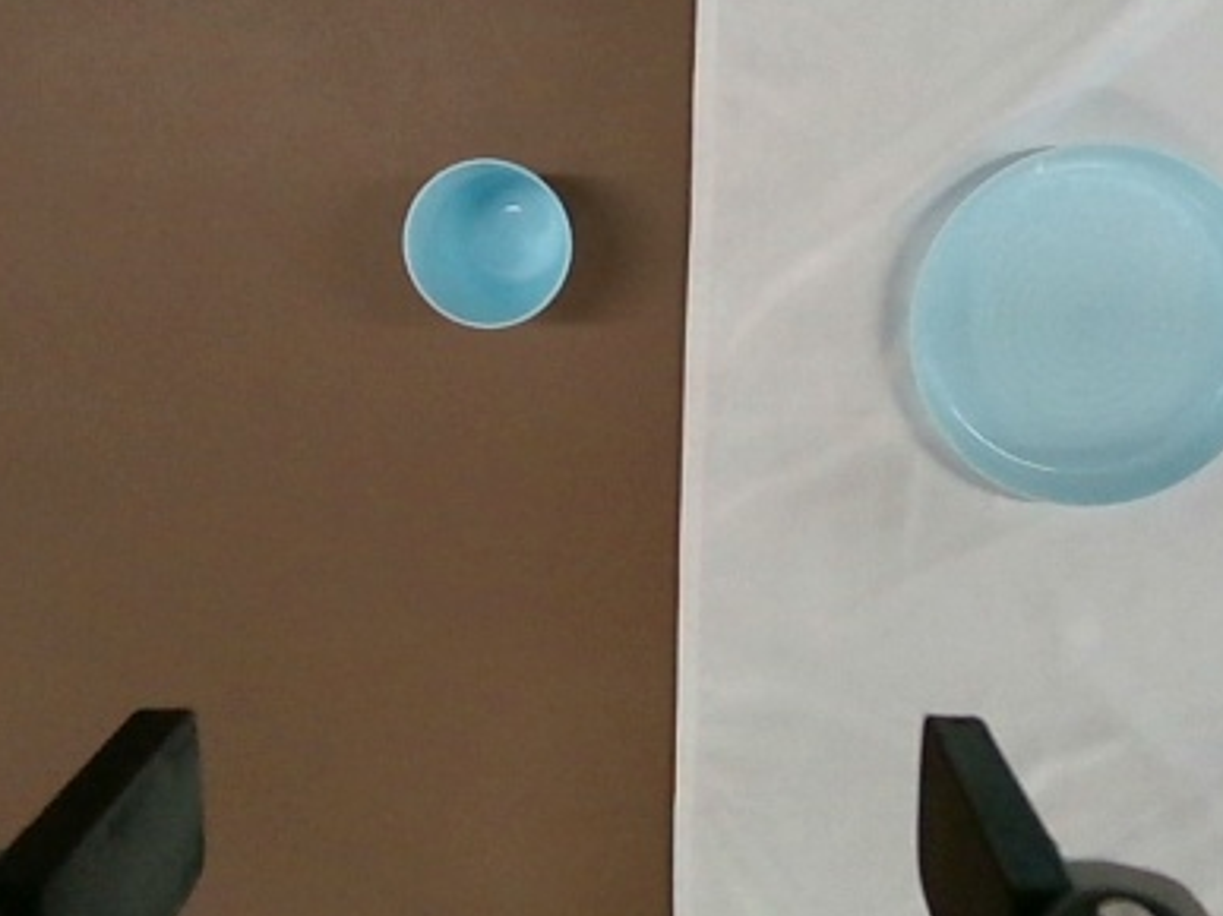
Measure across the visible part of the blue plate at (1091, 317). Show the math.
Actual size: about 18.3 cm
Edge pixels: (1091, 146), (1091, 503)
Size in pixels = 503 - 146 = 357 px
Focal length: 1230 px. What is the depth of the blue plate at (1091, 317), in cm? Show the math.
Distance from the camera = focal length * actual size / size in pixels = 1230 * 18.3 / 357 = 63.1 cm
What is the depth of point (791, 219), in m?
0.628
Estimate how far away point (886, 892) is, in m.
0.677
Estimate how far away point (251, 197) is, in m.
0.639
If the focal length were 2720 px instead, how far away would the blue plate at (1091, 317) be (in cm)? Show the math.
Distance from the camera = focal length * actual size / size in pixels = 2720 * 18.3 / 357 = 139.4 cm
